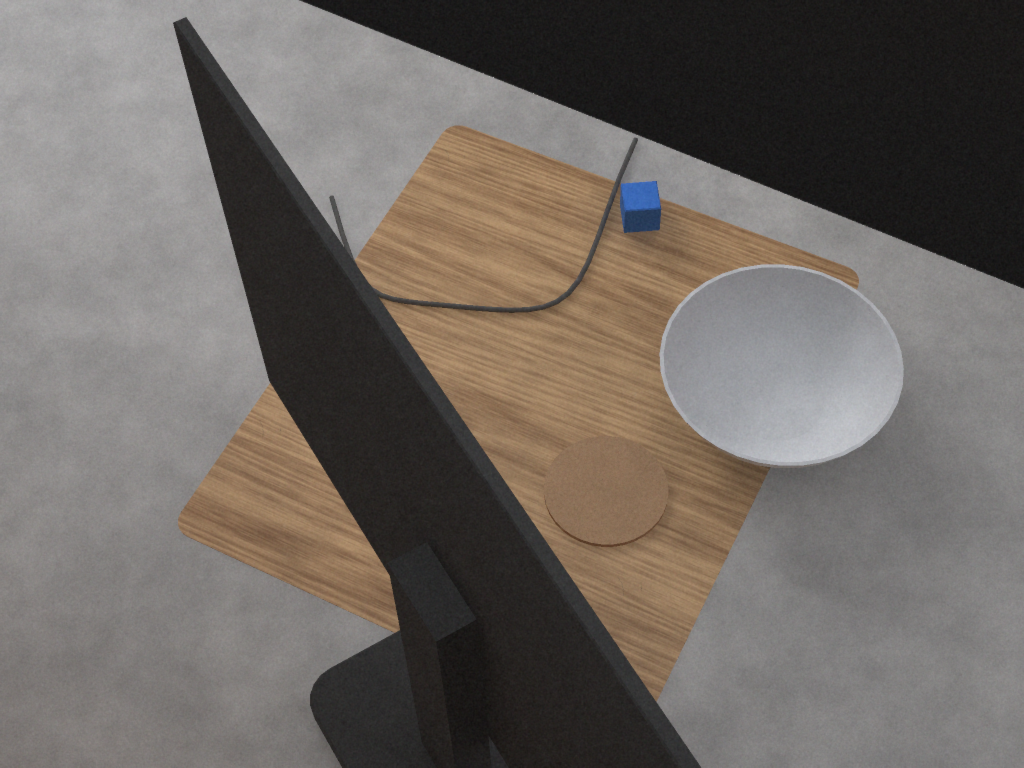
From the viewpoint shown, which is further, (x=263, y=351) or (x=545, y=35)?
(x=545, y=35)

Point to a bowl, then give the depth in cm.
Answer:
(781, 365), 131.8 cm

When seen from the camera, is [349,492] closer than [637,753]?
No

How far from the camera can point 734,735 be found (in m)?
1.16

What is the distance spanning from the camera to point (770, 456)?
1263 mm

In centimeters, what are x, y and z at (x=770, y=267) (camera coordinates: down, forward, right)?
(-9.1, 130.6, 20.1)

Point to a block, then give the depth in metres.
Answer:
(640, 206), 1.375 metres

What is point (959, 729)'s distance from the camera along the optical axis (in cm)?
115.7

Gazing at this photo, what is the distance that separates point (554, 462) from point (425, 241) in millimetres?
241

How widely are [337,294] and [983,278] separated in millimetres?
701

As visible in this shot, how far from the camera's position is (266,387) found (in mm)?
1325

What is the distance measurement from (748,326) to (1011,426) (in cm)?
21.5

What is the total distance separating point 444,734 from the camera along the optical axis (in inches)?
40.64

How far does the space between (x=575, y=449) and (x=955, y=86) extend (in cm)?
64.2

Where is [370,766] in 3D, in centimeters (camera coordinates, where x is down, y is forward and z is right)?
(26.0, 114.2, -9.6)

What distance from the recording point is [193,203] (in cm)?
142.9

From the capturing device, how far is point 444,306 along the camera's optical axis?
1.36 m

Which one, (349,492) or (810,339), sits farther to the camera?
(810,339)

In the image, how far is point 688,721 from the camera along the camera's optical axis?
1165 mm
